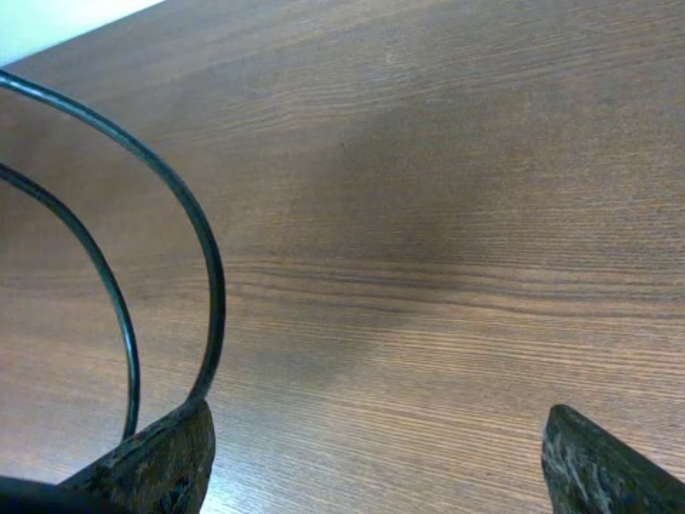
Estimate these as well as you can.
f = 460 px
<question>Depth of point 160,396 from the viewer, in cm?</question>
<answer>42.1 cm or so.</answer>
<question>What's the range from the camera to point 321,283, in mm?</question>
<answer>Maybe 368 mm.</answer>
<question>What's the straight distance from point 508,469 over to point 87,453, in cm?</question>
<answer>Approximately 38.5 cm.</answer>
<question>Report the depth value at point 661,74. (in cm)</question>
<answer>Roughly 28.0 cm.</answer>
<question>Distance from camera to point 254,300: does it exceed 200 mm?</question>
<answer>yes</answer>
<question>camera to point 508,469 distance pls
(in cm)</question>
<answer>Estimated at 25.7 cm.</answer>
